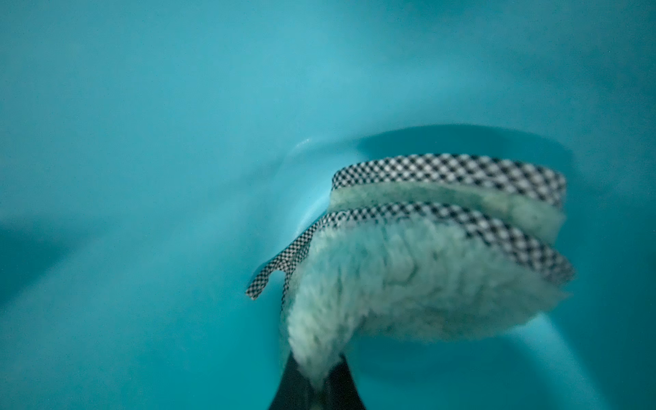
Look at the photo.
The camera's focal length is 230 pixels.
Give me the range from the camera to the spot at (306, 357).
About 69 mm.

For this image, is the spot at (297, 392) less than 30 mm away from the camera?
No.

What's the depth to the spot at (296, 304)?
About 76 mm.

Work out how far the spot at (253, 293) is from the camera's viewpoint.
About 141 mm.

